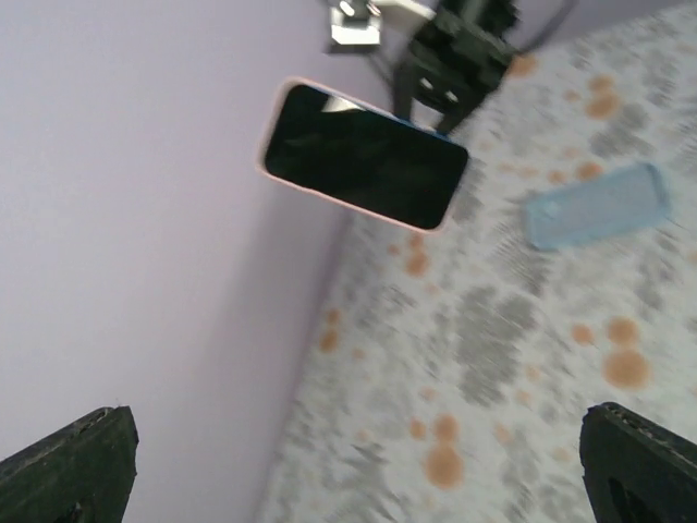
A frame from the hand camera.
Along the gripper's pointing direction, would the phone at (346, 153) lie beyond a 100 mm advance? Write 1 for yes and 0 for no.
1
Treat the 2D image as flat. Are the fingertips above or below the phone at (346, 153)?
below
